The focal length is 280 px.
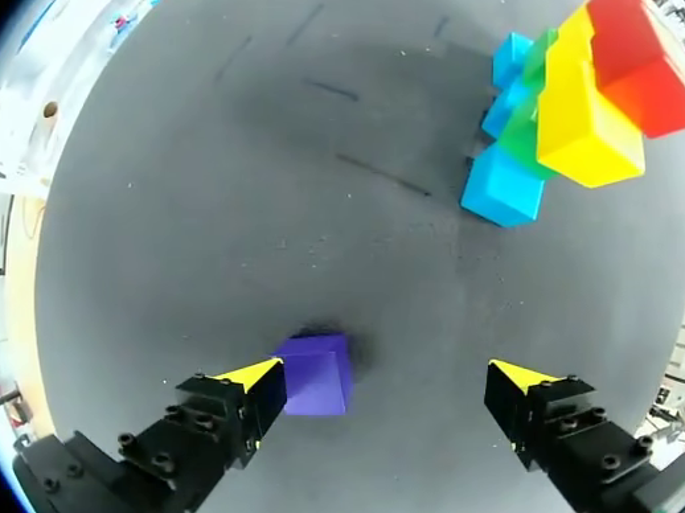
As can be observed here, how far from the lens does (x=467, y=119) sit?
0.443 feet

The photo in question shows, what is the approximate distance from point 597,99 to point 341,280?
13.3cm

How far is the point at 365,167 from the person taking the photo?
138 mm

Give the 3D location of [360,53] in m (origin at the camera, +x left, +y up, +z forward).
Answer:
(-0.006, 0.124, 0.138)

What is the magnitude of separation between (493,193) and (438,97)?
73mm

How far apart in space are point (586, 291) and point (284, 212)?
0.641 feet

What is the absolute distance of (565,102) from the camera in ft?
0.19

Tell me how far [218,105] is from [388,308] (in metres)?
0.16

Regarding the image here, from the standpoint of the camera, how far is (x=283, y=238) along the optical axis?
0.461 feet

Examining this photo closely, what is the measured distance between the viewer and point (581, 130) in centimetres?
5.0

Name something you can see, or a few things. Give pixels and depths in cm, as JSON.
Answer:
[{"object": "purple cube", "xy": [315, 373], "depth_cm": 11.1}]

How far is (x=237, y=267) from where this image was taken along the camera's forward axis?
142 mm

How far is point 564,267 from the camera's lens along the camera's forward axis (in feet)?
0.43

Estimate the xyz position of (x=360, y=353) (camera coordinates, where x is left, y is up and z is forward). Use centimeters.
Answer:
(-0.8, -5.1, 13.9)

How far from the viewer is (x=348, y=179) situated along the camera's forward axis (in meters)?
0.14
